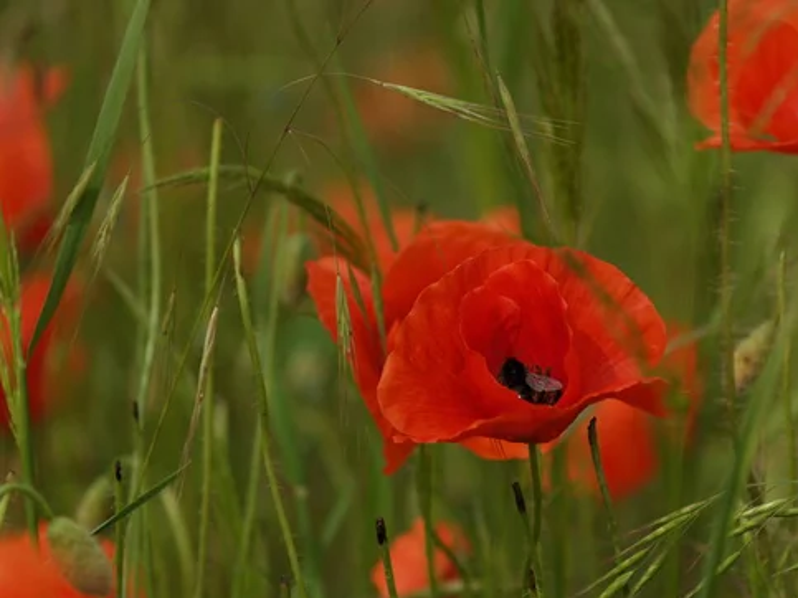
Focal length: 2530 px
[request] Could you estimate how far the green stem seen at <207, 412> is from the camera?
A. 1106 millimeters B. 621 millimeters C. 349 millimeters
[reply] B. 621 millimeters
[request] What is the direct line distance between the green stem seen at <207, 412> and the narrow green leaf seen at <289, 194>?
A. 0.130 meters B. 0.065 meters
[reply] B. 0.065 meters
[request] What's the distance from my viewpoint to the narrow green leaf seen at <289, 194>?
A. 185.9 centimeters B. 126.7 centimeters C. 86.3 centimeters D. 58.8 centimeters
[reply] D. 58.8 centimeters
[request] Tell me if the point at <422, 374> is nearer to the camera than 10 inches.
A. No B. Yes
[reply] A. No
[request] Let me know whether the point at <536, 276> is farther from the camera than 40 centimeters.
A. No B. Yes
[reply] B. Yes
